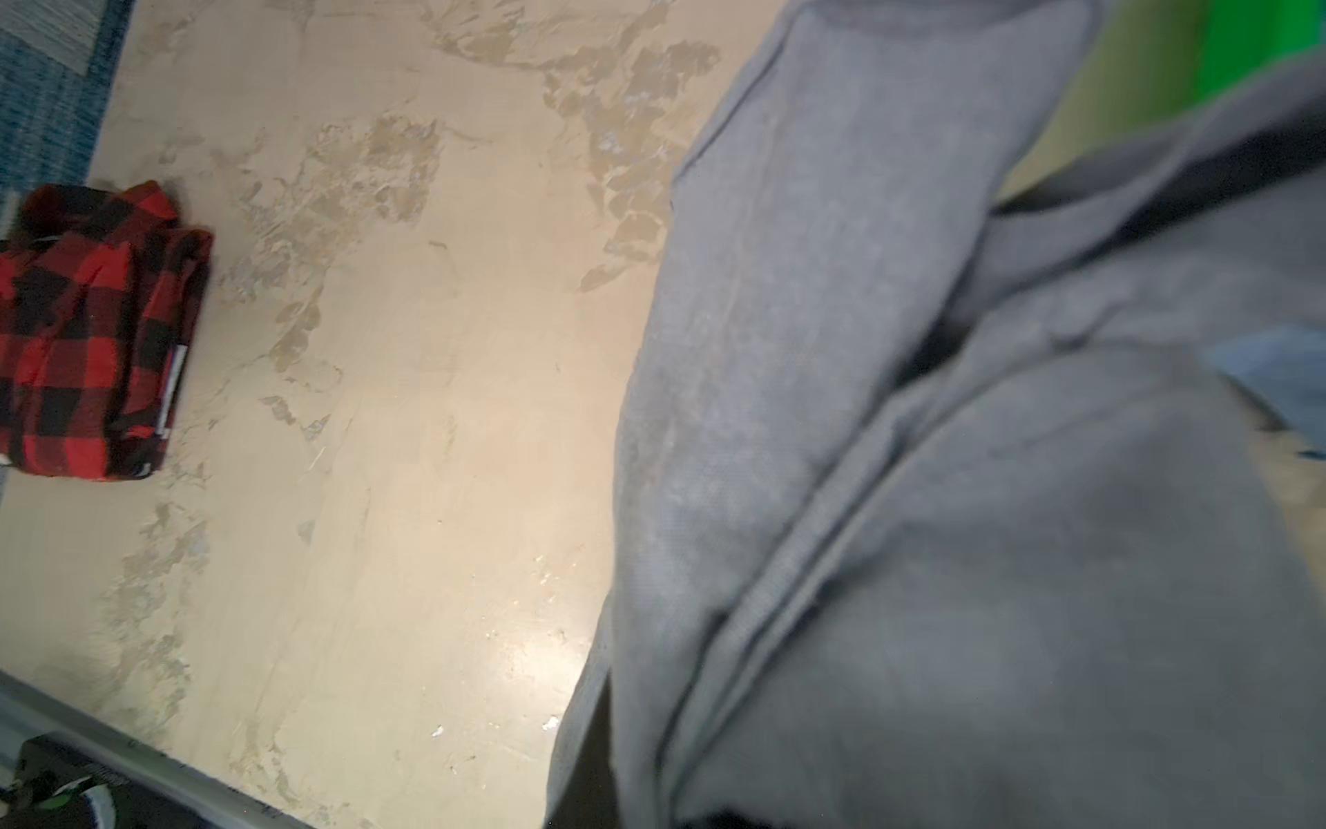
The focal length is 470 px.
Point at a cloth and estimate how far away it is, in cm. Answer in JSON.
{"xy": [103, 266], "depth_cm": 37.3}
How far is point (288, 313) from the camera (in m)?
0.38
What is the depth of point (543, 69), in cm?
34.3
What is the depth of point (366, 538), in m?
0.33
